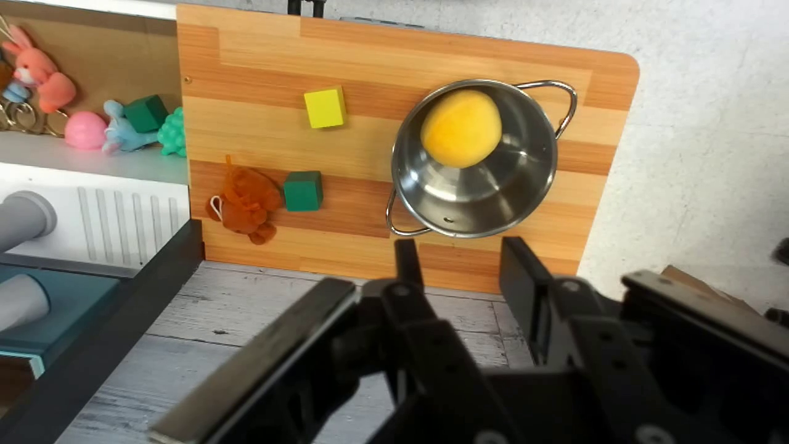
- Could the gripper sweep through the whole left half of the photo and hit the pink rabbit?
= yes
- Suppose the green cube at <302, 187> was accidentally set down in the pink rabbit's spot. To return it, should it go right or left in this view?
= right
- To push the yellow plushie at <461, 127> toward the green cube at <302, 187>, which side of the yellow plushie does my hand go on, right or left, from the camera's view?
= right
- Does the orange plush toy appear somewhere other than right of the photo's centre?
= yes
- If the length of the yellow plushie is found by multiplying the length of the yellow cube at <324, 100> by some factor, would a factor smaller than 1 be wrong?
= yes
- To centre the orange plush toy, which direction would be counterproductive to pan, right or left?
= right
